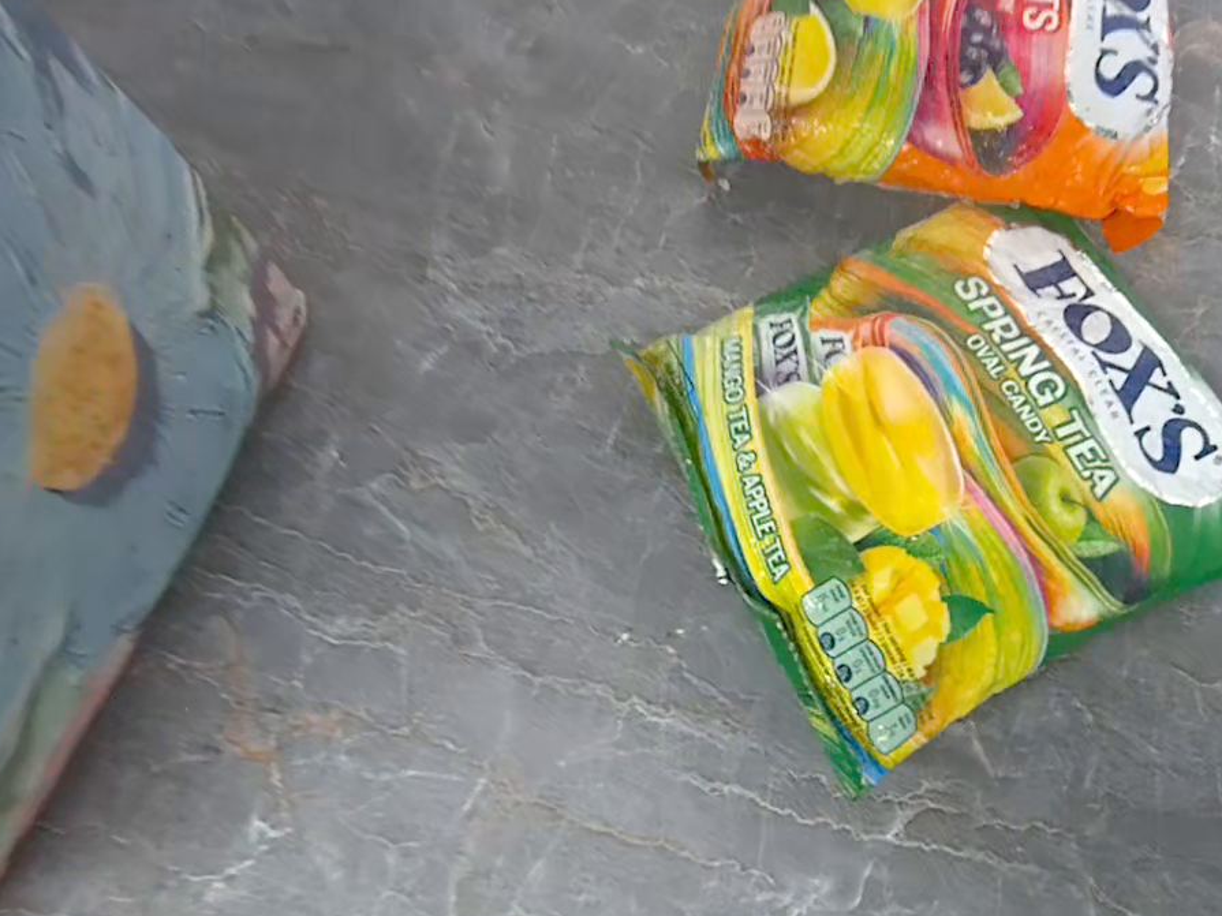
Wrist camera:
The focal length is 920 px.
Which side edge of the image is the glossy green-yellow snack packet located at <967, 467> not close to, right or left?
Left
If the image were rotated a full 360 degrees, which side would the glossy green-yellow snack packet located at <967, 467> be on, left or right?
Right
